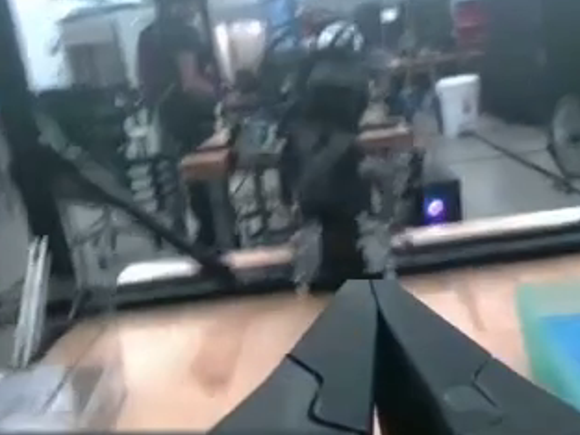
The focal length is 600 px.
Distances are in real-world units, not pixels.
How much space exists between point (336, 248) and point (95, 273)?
341 mm

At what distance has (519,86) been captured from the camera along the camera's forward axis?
514.6cm

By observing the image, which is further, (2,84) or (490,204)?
(490,204)

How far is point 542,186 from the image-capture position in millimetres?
4081

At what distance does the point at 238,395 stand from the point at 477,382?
511 mm

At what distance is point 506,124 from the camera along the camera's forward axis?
5.364m

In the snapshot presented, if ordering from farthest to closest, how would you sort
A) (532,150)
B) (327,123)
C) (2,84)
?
(532,150)
(2,84)
(327,123)

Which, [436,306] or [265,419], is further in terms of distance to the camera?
[436,306]

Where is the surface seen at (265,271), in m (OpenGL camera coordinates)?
(-0.031, -0.071, -0.796)

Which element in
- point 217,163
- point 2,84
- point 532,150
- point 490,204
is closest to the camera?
point 2,84

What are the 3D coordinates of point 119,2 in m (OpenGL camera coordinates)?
(-1.194, 1.513, -4.220)

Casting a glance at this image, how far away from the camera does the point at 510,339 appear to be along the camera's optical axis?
561mm

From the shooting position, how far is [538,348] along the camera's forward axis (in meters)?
0.462

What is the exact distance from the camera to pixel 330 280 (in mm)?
745

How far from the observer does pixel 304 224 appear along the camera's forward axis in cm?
75.9

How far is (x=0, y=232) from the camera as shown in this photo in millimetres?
3663

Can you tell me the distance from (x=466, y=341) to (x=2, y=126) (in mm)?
756

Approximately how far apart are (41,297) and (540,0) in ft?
16.888

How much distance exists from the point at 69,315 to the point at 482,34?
5050mm

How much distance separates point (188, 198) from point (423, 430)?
2316 mm

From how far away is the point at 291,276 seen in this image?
770 millimetres

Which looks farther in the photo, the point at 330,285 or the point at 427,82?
the point at 427,82

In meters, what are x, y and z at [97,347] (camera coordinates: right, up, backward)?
(-0.223, -0.151, -0.706)
